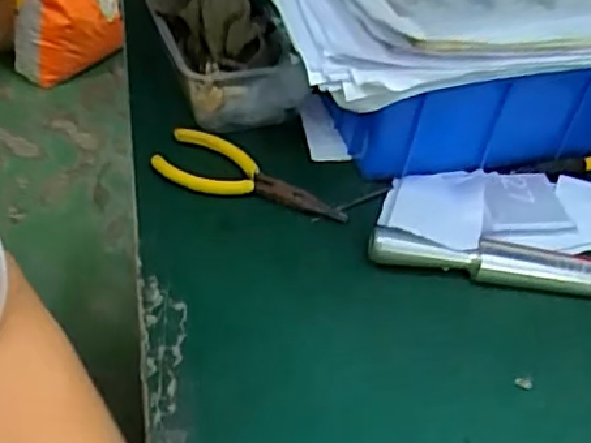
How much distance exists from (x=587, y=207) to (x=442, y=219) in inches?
4.03

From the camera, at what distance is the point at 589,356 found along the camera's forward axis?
0.42m

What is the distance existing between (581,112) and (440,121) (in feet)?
0.31

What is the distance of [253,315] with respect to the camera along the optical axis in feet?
1.33

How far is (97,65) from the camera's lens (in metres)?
1.90

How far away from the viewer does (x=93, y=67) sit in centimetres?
189.9

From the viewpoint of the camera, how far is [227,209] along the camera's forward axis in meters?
0.47

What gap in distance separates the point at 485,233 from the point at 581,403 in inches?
4.34

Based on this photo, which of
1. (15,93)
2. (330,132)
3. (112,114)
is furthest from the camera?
(15,93)

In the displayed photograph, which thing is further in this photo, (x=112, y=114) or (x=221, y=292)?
(x=112, y=114)

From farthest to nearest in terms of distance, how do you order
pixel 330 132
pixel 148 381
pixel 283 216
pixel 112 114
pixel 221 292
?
pixel 112 114
pixel 330 132
pixel 283 216
pixel 221 292
pixel 148 381

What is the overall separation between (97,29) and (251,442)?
1.71 meters

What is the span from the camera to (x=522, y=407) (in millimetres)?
390

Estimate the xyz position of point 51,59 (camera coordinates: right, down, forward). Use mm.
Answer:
(-649, -430, 1958)

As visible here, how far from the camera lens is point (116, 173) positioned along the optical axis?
5.185ft

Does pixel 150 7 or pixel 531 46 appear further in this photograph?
pixel 150 7

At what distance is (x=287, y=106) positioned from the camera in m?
0.53

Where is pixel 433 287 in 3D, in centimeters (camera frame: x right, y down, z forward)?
(7.8, 3.8, 43.8)

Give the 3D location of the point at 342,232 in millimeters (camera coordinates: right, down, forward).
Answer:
(27, 7, 464)

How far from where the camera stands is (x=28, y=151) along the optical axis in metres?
1.75

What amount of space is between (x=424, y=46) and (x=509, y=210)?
0.396ft

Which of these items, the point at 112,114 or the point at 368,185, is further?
the point at 112,114

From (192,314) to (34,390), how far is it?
153 millimetres
